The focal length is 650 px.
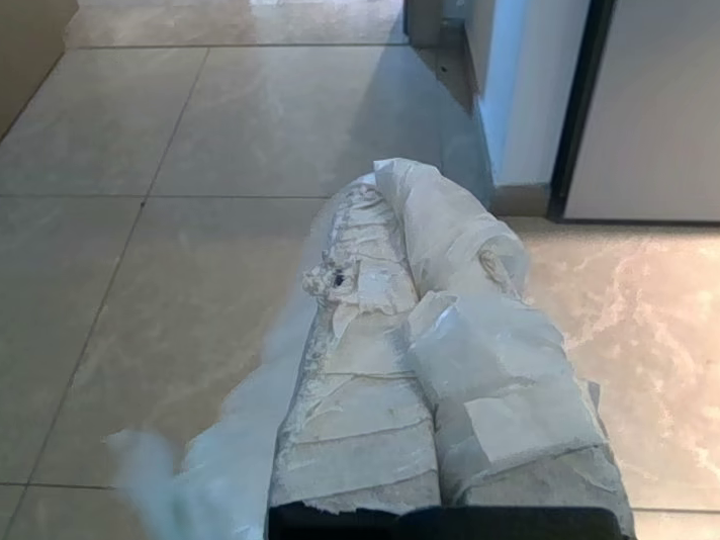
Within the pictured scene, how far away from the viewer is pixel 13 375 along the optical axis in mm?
1044

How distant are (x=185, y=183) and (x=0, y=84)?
52.6 centimetres

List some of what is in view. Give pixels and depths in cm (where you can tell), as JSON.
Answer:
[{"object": "trash bag", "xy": [208, 466]}, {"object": "floor", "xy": [189, 273], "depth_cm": 117.9}]

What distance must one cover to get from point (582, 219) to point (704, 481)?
1.665ft

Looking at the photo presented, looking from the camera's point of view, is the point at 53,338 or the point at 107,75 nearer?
the point at 53,338

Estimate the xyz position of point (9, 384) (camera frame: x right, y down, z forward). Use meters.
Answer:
(-0.554, 0.181, 1.032)

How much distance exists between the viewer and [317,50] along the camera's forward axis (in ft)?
5.580

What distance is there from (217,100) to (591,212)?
35.43 inches

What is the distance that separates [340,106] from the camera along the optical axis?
4.990 feet

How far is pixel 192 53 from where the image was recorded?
1716 millimetres

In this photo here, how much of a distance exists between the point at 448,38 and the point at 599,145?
0.728 meters

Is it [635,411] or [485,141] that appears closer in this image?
[635,411]

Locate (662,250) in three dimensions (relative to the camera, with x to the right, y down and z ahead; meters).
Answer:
(0.545, -0.036, 1.183)

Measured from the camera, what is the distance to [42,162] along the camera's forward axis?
1418 millimetres

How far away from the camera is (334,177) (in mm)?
1342

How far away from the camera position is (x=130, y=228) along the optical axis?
49.87 inches

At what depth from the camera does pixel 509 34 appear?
1.080m
